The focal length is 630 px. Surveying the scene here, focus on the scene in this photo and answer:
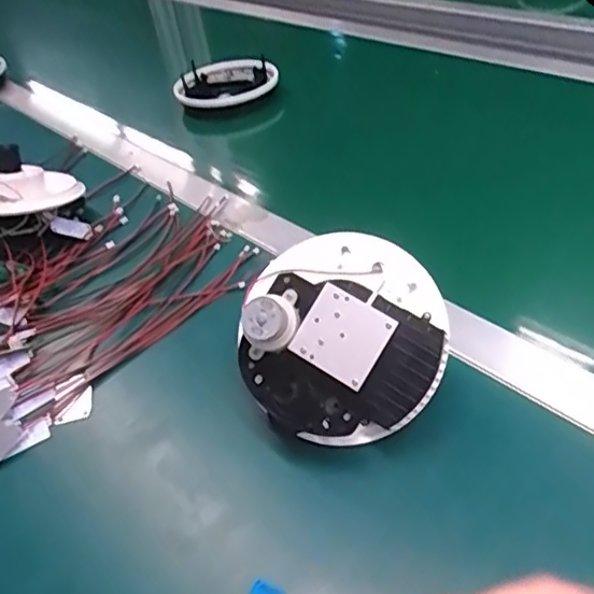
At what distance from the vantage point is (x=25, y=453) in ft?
1.33

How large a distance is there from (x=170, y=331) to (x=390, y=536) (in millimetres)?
222

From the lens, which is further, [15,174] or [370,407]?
[15,174]

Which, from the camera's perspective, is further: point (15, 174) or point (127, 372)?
point (15, 174)

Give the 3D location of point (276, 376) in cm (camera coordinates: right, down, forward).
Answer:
(-1.2, 4.7, 37.3)

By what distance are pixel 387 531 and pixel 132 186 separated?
0.44 m

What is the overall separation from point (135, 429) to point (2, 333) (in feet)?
0.51

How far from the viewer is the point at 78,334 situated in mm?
482

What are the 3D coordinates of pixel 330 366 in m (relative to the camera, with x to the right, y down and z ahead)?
(0.019, 0.039, 0.351)

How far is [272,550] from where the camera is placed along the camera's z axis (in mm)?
337

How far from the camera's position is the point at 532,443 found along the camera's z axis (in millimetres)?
353

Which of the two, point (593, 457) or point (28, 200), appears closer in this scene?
point (593, 457)

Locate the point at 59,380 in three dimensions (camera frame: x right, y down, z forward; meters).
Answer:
(-0.167, 0.059, 0.447)

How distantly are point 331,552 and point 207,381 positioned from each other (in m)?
0.14

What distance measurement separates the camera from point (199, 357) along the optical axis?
442 millimetres

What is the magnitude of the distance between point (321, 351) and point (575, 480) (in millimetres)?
151

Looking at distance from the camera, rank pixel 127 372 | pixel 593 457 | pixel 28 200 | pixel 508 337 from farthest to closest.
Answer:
1. pixel 28 200
2. pixel 127 372
3. pixel 508 337
4. pixel 593 457

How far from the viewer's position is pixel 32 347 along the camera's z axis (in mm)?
476

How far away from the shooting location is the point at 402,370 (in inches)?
13.83

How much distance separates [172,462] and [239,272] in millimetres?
182

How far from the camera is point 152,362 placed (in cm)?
45.3

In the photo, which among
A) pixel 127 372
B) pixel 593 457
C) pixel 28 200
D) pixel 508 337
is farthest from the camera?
pixel 28 200

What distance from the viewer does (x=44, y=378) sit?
17.67 inches
